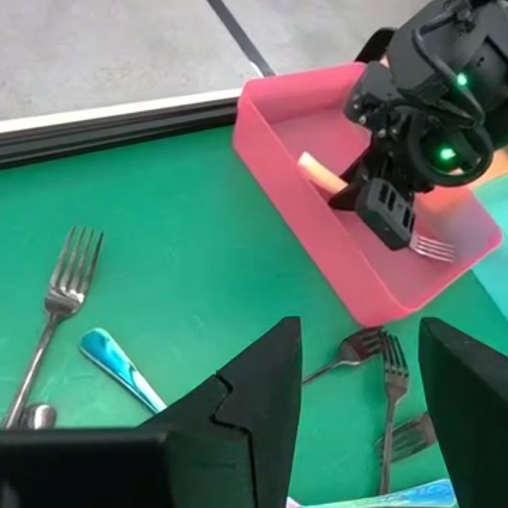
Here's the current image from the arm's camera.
Distance from the claw tips to the pink rectangular bin at pixel (x=363, y=270) is estimated at 275 mm.
Horizontally, the thin dark fork at pixel (x=78, y=260) is offset from the gripper to the left.
To be level with the thin dark fork at pixel (x=78, y=260), the gripper must still advance 214 mm.
